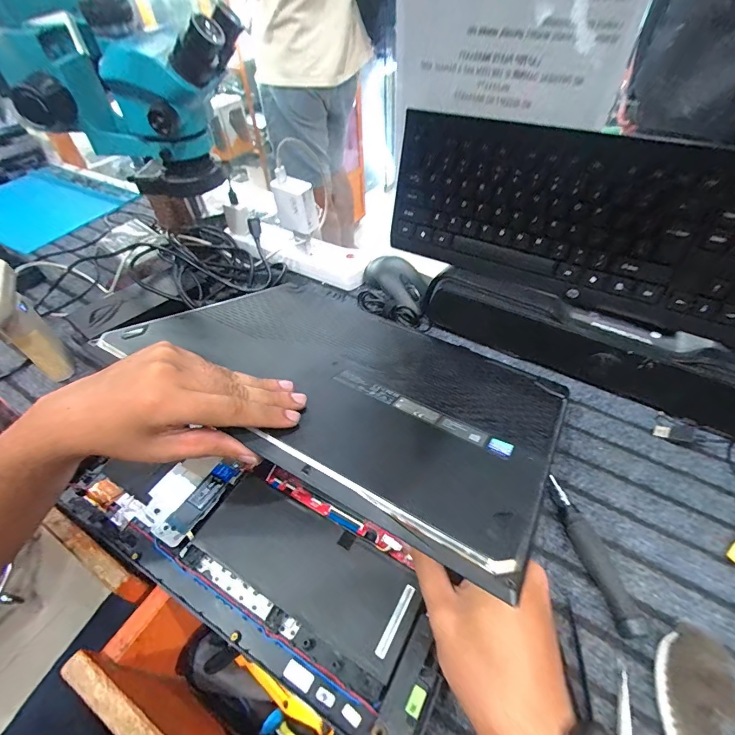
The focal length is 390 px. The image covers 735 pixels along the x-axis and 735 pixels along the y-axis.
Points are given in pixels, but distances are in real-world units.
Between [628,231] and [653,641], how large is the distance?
13.18 inches

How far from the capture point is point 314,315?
478 millimetres

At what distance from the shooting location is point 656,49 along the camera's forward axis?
3.182 feet

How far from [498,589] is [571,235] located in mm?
330

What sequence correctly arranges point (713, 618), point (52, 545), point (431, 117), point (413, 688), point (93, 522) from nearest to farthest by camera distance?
point (413, 688), point (713, 618), point (93, 522), point (431, 117), point (52, 545)

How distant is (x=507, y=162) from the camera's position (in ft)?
1.272

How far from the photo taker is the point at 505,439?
0.323 metres

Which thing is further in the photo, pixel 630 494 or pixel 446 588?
pixel 630 494

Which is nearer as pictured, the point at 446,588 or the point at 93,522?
the point at 446,588

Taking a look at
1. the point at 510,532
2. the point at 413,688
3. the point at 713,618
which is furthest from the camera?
the point at 713,618

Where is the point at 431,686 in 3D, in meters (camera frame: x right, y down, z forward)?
(0.043, 0.215, 0.265)

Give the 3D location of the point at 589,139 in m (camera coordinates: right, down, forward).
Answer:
(0.193, -0.198, 0.343)

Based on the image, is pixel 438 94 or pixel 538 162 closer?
pixel 538 162

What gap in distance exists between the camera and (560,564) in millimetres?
331

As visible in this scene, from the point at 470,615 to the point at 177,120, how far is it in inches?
22.43

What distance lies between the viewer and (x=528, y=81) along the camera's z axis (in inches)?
14.42

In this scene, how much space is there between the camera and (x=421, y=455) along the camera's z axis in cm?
29.8

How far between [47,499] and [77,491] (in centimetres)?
8.4

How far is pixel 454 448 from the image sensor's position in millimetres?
307

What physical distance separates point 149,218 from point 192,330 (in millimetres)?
479

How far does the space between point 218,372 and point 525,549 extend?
0.760ft

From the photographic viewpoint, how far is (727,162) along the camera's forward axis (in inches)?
12.00

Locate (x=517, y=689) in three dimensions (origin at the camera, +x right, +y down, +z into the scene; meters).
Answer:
(0.077, 0.166, 0.204)
